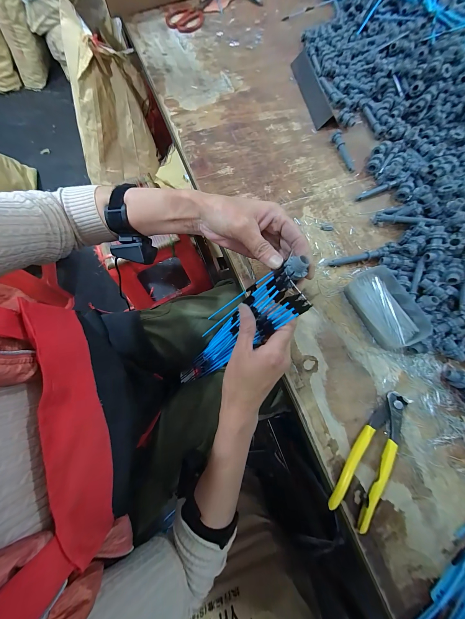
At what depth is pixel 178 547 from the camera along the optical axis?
27.9 centimetres

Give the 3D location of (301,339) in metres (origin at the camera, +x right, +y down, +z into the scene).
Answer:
(0.104, 0.045, 0.349)

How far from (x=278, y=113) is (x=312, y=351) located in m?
0.527

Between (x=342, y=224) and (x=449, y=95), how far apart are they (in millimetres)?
380

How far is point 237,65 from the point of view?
57.1 centimetres

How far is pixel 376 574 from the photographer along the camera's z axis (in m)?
0.263

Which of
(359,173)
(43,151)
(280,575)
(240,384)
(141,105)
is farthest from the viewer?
(43,151)

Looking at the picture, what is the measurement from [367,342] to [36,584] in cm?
40.3

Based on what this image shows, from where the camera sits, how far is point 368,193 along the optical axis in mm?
435

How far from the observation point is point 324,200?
43.6 cm

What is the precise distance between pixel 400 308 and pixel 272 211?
0.851 ft

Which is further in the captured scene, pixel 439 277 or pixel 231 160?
pixel 231 160

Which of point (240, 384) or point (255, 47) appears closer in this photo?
point (240, 384)

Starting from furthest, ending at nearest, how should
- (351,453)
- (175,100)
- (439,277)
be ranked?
1. (175,100)
2. (439,277)
3. (351,453)

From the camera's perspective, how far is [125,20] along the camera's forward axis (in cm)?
64.9

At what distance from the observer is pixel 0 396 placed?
0.191 m

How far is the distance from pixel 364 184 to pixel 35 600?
2.097 feet

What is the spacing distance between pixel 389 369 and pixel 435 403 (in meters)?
0.071

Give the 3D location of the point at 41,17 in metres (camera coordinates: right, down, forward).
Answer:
(-1.355, -2.068, 1.641)

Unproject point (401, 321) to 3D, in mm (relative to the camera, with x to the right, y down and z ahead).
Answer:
(252, 19, 346)

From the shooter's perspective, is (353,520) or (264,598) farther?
(264,598)

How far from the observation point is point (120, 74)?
2.375 ft

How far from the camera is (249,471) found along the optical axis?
93.3 centimetres
